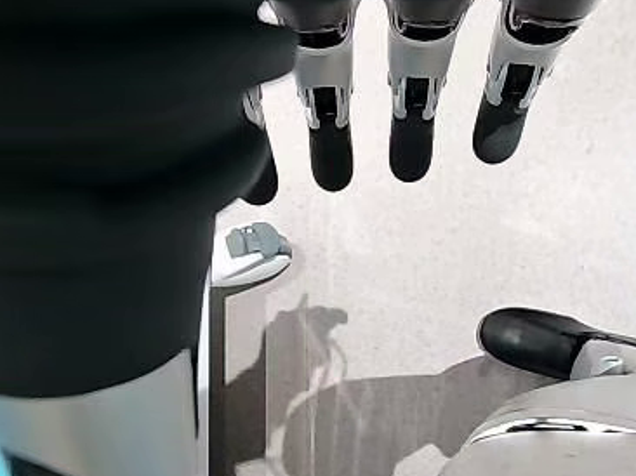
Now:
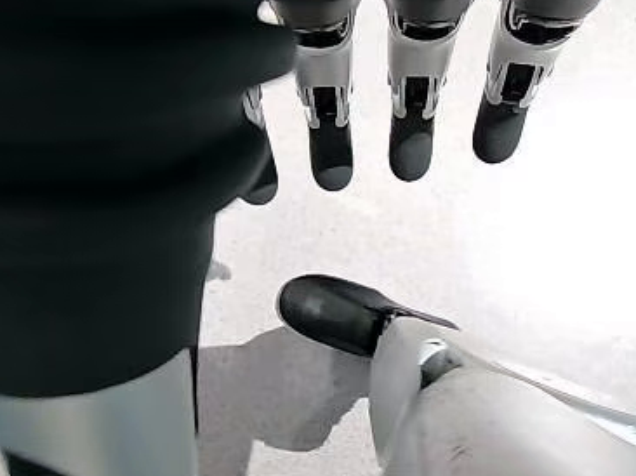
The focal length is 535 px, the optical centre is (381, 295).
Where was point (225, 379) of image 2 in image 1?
[440, 406]
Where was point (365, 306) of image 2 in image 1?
[563, 333]
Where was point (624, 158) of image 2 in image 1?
out of view
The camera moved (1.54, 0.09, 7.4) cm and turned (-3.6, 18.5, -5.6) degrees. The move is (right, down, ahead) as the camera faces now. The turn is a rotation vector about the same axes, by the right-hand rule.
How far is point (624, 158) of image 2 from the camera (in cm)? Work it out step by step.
Match in image 1: out of view, so can't triangulate
Depth by eye ≈ 55.2 cm
